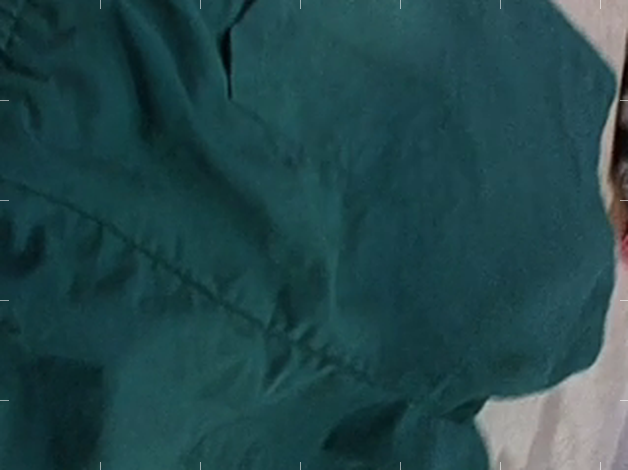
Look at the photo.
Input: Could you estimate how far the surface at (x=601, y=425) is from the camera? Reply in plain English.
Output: Somewhere near 687 mm.
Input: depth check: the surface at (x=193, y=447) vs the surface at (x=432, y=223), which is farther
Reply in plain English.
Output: The surface at (x=432, y=223), it's more distant.
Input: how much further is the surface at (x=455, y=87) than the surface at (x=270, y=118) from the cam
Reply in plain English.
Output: Roughly 105 mm farther from the camera.
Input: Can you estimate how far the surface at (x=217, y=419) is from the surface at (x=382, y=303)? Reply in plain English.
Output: roughly 113 mm
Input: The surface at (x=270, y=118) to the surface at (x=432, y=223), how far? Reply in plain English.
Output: Around 137 mm, point to point.
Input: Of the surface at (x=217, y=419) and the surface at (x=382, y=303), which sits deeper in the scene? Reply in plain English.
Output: The surface at (x=382, y=303) is deeper.
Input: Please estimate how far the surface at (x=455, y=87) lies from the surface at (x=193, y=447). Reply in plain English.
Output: Just about 244 mm.
